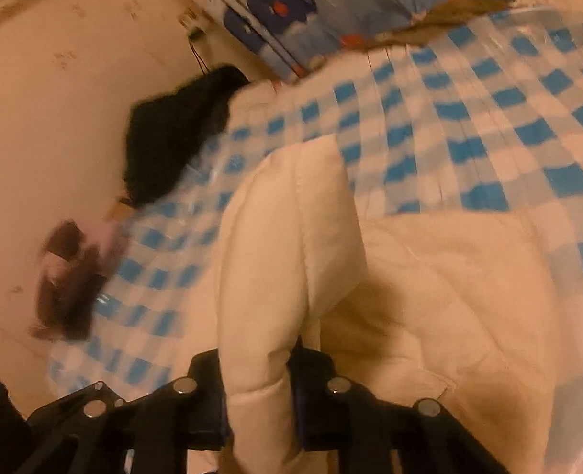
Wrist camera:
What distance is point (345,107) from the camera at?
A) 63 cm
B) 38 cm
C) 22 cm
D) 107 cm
A
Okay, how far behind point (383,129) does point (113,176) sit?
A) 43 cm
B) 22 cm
A
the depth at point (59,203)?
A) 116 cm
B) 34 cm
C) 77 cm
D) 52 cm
C
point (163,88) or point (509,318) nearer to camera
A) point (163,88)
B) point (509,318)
B
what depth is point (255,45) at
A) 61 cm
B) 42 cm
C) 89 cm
C
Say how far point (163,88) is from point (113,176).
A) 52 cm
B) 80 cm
A
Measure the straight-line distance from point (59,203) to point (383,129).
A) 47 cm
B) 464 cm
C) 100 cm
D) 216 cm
C
